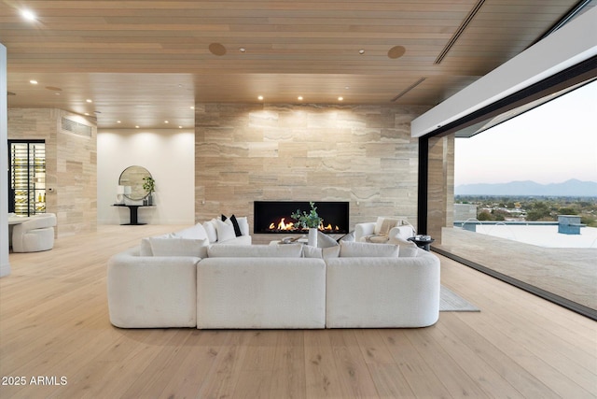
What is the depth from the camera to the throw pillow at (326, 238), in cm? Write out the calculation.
Opposite edges: (317, 243), (338, 243)
Physical span across the line of sight ≈ 21.1 cm
Span in pixels = 338 − 317 = 21 px
Focal length ≈ 320 px
Depth = focal length × physical span ÷ span in pixels = 320 × 21.1 ÷ 21 = 321.5 cm
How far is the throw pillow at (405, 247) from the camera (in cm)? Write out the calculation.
Opposite edges: (388, 242), (418, 252)
Physical span across the line of sight ≈ 31.0 cm
Span in pixels = √((418 − 388)² + (252 − 242)²) = 32 px
Depth = focal length × physical span ÷ span in pixels = 320 × 31.0 ÷ 32 = 310.0 cm
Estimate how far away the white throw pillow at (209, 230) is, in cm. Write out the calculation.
Opposite edges: (206, 221), (215, 242)
Physical span across the line of sight ≈ 38.2 cm
Span in pixels = √((215 − 206)² + (242 − 221)²) = 23 px
Depth = focal length × physical span ÷ span in pixels = 320 × 38.2 ÷ 23 = 531.5 cm
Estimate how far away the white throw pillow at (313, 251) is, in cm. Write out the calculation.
Opposite edges: (302, 251), (322, 252)
Physical span across the line of sight ≈ 19.0 cm
Span in pixels = √((322 − 302)² + (252 − 251)²) = 20 px
Depth = focal length × physical span ÷ span in pixels = 320 × 19.0 ÷ 20 = 304.0 cm
